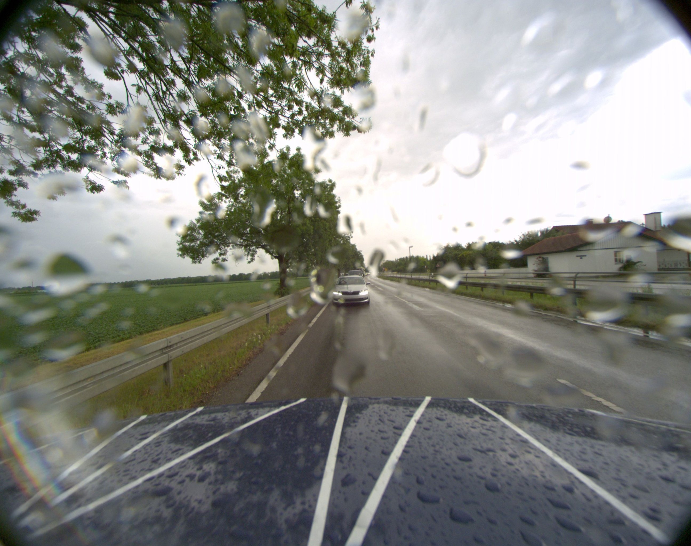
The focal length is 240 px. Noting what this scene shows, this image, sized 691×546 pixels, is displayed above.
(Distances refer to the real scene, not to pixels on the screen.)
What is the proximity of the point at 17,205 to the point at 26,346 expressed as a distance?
7747mm

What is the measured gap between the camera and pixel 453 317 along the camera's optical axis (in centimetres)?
837

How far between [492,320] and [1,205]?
13892 mm

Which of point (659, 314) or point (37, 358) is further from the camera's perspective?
point (37, 358)

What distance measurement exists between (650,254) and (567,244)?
6.39m

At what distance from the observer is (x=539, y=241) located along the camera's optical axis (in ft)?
110

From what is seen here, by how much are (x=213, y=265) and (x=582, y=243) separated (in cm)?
3422

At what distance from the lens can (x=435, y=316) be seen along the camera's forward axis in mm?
8507

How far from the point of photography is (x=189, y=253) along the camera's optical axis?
52.2ft

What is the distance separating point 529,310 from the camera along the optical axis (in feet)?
31.5

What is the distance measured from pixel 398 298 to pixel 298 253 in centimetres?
1126

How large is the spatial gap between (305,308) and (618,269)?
30.3 m

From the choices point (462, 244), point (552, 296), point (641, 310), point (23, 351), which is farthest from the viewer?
point (462, 244)

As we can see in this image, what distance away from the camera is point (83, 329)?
46.0ft

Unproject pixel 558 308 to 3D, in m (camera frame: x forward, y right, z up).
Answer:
(8.65, 7.53, -1.18)

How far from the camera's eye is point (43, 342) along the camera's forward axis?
11.0 metres

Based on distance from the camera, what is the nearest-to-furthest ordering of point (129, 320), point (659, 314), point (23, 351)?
point (659, 314), point (23, 351), point (129, 320)

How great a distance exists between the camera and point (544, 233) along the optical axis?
3261 centimetres

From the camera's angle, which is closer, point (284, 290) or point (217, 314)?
point (217, 314)

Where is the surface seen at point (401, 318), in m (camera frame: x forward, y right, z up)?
(8.51, 1.93, -1.50)

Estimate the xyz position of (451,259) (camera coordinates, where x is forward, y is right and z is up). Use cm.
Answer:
(4366, 1877, 295)

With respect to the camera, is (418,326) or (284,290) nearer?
(418,326)

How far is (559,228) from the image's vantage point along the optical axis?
35.9 meters
